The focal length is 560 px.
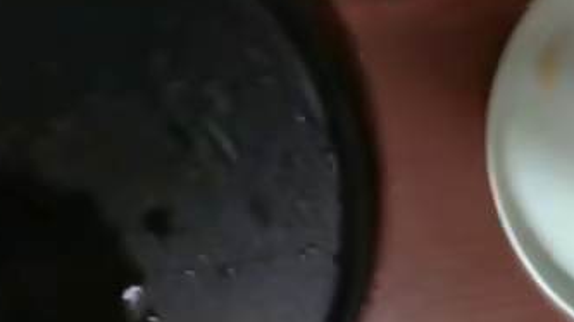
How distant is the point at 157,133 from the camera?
0.306 meters

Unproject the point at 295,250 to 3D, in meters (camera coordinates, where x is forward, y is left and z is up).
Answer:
(0.275, -0.005, -0.044)

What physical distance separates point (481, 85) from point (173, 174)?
162 millimetres

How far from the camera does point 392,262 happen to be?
0.861 ft

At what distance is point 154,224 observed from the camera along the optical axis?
0.298 meters

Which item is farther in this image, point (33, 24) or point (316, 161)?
point (33, 24)

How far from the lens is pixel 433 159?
26.6 cm

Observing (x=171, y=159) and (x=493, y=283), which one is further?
(x=171, y=159)

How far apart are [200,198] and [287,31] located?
0.096 m

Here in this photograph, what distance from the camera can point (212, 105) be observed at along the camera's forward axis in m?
0.300

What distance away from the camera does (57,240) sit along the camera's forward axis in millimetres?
312

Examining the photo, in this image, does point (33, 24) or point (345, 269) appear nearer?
point (345, 269)

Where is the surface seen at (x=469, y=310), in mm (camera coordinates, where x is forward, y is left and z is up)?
(248, -85, -70)

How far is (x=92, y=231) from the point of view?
30.7 centimetres

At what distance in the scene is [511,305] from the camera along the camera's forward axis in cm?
24.3

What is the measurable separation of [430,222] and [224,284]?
10.6 centimetres

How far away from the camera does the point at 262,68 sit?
0.296 meters

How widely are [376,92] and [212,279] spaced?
0.407ft

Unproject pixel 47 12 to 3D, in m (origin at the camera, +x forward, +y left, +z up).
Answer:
(0.337, 0.128, 0.080)

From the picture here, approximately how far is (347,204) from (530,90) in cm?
10.1

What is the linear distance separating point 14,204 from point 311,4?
0.189 m
